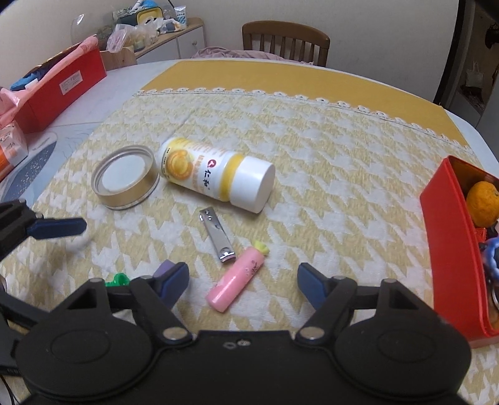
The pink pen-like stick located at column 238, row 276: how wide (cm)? ~1.6 cm
